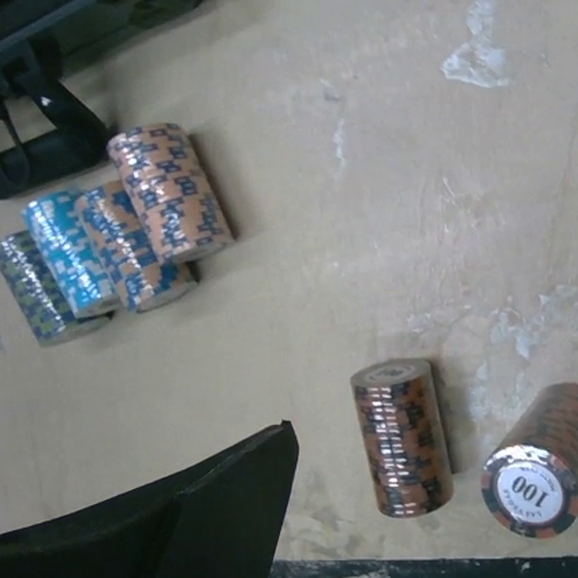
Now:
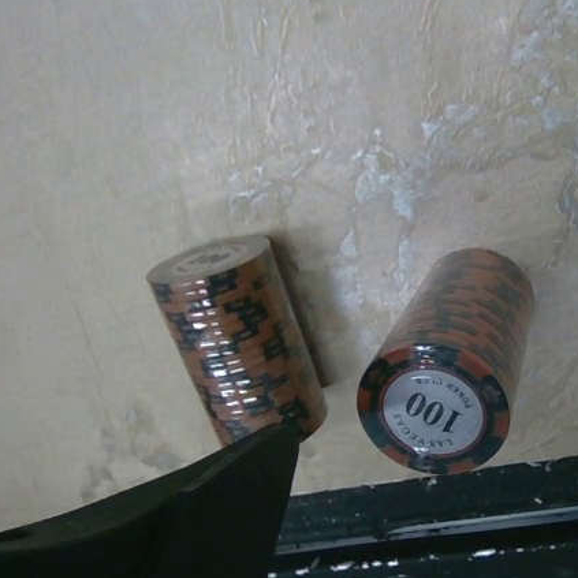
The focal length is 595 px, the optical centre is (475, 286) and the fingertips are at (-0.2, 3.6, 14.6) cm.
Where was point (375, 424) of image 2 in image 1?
[490, 495]
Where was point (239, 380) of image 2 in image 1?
[399, 458]
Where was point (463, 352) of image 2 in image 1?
[553, 453]
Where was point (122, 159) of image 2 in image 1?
[341, 301]
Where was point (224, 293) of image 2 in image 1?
[400, 397]
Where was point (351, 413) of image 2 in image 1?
[470, 495]
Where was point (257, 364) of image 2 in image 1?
[413, 448]
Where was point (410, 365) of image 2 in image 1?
[517, 458]
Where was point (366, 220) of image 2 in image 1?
[496, 356]
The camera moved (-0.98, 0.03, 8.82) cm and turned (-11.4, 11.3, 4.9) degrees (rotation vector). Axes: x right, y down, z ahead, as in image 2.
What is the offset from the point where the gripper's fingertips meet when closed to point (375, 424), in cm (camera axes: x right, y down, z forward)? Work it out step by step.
Same point in image 1: (490, 495)
Lens distortion: small
With the camera's turn undone = (490, 495) rotated by (11.4, -11.3, -4.9) degrees = (386, 374)
Disparity in y = 374 - 424 = -50 px
Pixels from centre = 374 - 286 = 88 px
Depth = (focal length × move down - pixels from centre × move ahead) / disparity = (595 × 0.03 - 88 × 8.82) / (-50) = (17.85 - 776.16) / (-50) = -758.31 / (-50) = 15.2 cm
Right of the camera = (x - centre x) × depth / focal length = (375 - 475) × 15.2 / 595 = -2.6 cm
Down from the camera = (y - centre y) × depth / focal length = (424 - 286) × 15.2 / 595 = 3.5 cm
Offset = (right, down, depth) - fingertips = (-2.6, 3.5, 15.2) - (-0.2, 3.6, 14.6) = (-2.4, -0.1, 0.6) cm
If I closed now, would that point be between the fingertips? maybe
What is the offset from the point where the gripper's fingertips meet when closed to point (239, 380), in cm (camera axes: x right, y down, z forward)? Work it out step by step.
Same point in image 1: (399, 458)
Lens distortion: small
With the camera's turn undone = (399, 458) rotated by (11.4, -11.3, -4.9) degrees = (291, 350)
Disparity in x = 291 - 239 = 52 px
Pixels from centre = 291 - 475 = -184 px
Depth = (focal length × move right - pixels from centre × move ahead) / disparity = (595 × (-0.98) - (-184) × 8.82) / 52 = (-583.1 - (-1622.88)) / 52 = 1039.78 / 52 = 20.0 cm
Right of the camera = (x - centre x) × depth / focal length = (239 - 475) × 20.0 / 595 = -7.9 cm
Down from the camera = (y - centre y) × depth / focal length = (380 - 286) × 20.0 / 595 = 3.2 cm
Offset = (right, down, depth) - fingertips = (-7.9, 3.2, 20.0) - (-0.2, 3.6, 14.6) = (-7.7, -0.4, 5.4) cm
If I closed now, would that point be between the fingertips? no
